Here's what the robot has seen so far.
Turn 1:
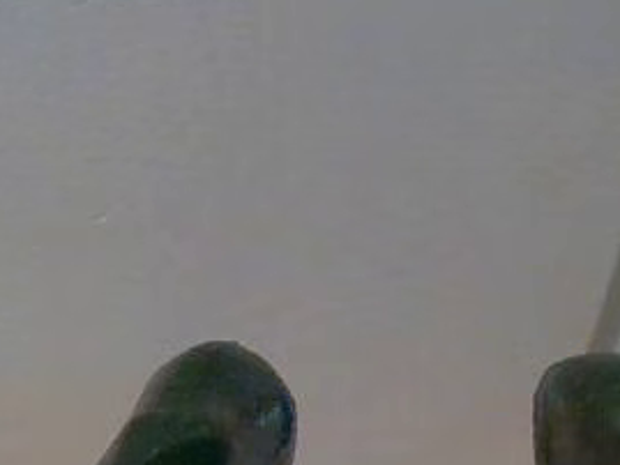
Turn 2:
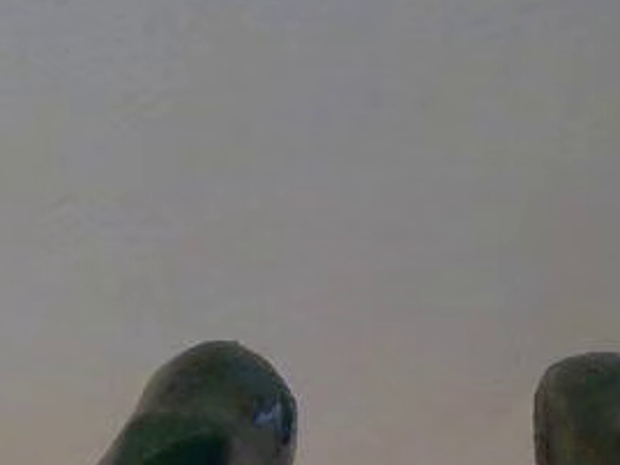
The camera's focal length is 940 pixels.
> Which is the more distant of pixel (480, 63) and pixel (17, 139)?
Pixel (480, 63).
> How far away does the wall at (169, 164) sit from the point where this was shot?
~298 mm.
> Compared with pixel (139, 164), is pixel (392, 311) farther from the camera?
Yep.
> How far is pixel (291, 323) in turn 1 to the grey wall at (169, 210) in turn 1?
~97 mm.
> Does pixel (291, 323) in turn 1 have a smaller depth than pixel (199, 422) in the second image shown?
Nope.
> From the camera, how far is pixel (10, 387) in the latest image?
~347 mm.
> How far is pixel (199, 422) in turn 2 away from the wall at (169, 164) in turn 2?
~224 mm.
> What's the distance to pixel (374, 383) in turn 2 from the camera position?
~475 mm.
